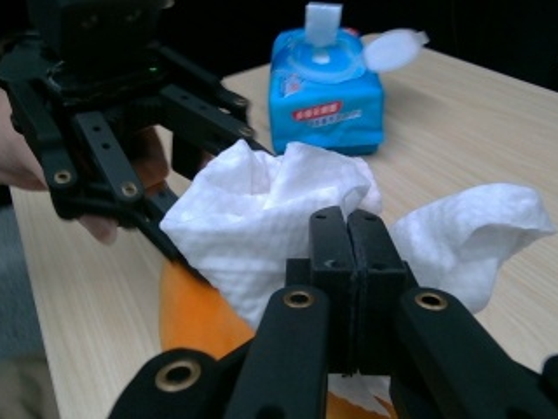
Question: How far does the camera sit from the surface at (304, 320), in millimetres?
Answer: I'd estimate 63 mm.

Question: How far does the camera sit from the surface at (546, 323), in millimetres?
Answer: I'd estimate 233 mm.

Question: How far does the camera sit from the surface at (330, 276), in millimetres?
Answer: I'd estimate 73 mm.

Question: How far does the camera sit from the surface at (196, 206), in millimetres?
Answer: I'd estimate 105 mm.

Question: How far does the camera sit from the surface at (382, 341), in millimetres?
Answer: I'd estimate 75 mm.

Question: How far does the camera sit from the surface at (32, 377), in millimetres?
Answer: I'd estimate 339 mm.

